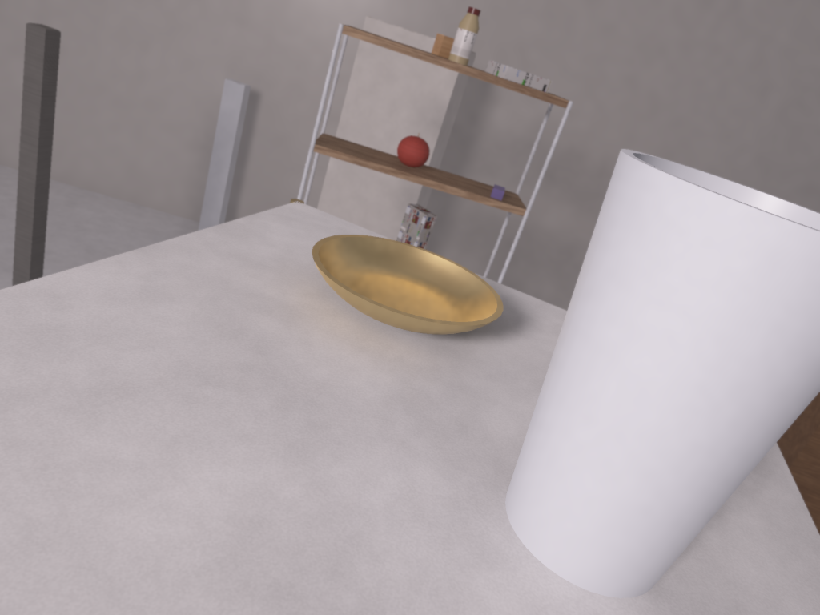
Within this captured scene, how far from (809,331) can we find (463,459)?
0.354 feet

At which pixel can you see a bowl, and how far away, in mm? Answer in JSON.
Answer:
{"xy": [405, 284], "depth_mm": 311}

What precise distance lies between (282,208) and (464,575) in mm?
268

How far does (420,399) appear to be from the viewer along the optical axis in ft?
0.737

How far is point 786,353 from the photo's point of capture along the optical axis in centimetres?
12.5

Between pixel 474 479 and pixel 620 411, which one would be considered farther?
pixel 474 479

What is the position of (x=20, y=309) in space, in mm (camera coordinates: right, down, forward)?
(-126, 1, 199)

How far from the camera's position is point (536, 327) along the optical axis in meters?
0.325

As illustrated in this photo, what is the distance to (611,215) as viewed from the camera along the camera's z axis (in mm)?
145

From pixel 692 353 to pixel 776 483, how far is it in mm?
161

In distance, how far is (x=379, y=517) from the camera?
164 mm

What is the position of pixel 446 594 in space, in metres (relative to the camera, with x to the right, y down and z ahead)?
(0.009, 0.069, 0.148)

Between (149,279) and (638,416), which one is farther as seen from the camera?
(149,279)

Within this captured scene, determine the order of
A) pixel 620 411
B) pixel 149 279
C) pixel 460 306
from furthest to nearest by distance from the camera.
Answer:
1. pixel 460 306
2. pixel 149 279
3. pixel 620 411

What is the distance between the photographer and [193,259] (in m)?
0.272

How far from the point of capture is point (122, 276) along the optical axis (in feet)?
0.783

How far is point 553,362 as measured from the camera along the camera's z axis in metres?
0.166

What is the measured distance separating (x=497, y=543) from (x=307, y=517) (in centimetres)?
5.3
